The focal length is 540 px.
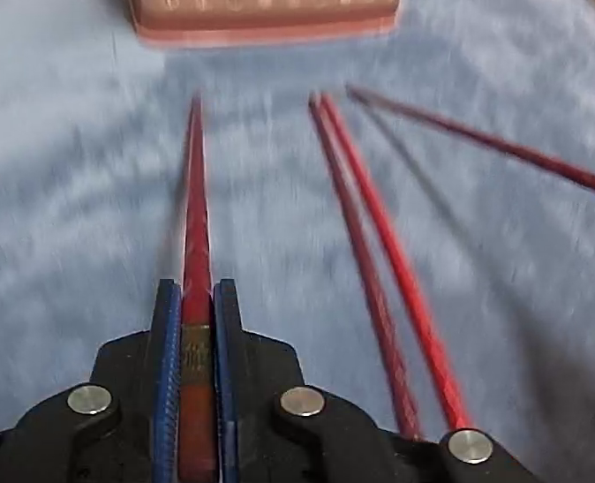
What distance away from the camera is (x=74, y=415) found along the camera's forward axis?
7.1 centimetres

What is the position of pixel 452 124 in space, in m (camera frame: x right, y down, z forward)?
(0.095, -0.067, 0.312)

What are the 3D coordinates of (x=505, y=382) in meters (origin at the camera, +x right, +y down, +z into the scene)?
(0.099, 0.068, 0.237)

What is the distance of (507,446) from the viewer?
221 mm

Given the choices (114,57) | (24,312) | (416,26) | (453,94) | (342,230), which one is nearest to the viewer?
(24,312)

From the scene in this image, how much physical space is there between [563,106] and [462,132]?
107 mm

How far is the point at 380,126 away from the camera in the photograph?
30.1cm

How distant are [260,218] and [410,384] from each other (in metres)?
0.102

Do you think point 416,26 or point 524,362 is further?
point 416,26

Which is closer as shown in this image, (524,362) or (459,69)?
(524,362)

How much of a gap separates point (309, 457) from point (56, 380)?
0.147 metres

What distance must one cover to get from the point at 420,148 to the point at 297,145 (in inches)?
2.83

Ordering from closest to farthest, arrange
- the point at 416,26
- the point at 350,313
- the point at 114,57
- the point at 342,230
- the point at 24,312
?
the point at 24,312, the point at 350,313, the point at 342,230, the point at 114,57, the point at 416,26

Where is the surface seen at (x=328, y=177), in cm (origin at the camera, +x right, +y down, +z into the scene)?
(1.6, -3.2, 27.4)

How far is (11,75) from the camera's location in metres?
0.262

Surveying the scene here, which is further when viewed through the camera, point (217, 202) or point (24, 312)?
point (217, 202)

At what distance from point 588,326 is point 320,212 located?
0.161m

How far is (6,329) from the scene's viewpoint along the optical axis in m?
0.191

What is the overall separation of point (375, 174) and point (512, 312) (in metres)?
0.102

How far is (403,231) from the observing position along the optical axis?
268mm

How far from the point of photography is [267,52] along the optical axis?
31.7 cm

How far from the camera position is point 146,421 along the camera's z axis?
75 millimetres

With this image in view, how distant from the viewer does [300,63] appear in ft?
1.045
